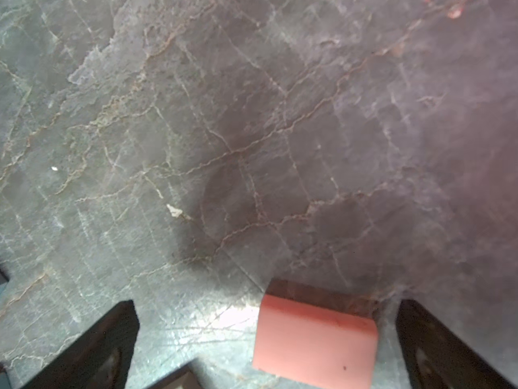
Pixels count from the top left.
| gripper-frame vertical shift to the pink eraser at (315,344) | 1.4 centimetres down |
